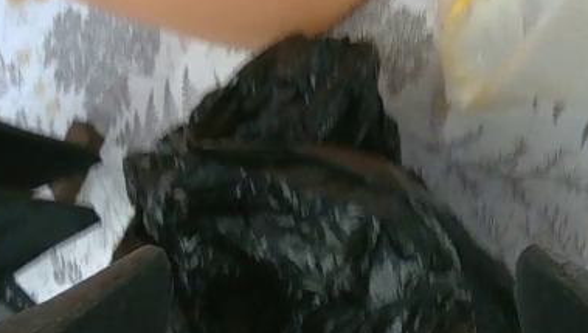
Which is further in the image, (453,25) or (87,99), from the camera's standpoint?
(87,99)

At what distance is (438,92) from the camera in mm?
359

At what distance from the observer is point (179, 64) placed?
0.491m

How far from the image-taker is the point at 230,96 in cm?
34.7

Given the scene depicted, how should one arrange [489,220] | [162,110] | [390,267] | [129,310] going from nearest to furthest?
[129,310] < [390,267] < [489,220] < [162,110]

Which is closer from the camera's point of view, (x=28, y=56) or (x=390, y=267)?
(x=390, y=267)

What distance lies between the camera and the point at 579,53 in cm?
27.8

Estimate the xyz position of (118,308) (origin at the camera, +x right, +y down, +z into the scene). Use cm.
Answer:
(-2.9, 2.4, 11.6)

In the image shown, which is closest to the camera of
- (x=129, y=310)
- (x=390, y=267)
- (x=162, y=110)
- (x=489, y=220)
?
(x=129, y=310)

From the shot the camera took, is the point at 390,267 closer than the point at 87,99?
Yes

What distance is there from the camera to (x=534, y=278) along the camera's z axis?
13.0 centimetres

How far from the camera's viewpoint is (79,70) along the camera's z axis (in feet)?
1.857

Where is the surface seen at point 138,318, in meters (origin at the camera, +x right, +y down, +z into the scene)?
(-0.029, 0.028, 0.127)

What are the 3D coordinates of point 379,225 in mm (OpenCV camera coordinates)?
(32, 22, 244)

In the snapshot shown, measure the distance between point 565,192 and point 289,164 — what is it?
13.5 cm

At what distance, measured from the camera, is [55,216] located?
339 millimetres

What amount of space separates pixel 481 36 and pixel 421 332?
0.157 meters

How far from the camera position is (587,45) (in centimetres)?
27.4

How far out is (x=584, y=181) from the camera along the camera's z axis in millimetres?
304

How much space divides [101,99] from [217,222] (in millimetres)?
276

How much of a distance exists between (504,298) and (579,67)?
0.105 metres

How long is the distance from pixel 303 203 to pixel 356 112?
0.053m

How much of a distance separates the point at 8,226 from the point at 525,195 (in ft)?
0.818
